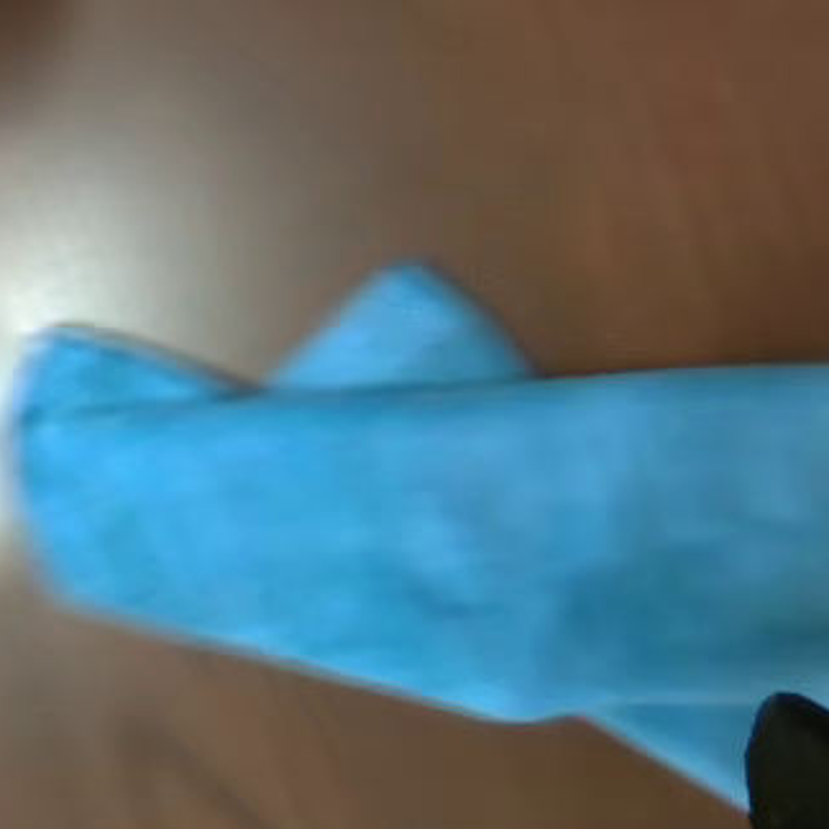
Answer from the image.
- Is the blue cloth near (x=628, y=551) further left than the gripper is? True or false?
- False
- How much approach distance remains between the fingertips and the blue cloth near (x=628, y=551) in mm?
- Around 174mm
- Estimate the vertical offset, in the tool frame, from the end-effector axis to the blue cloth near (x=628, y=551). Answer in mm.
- 76mm down
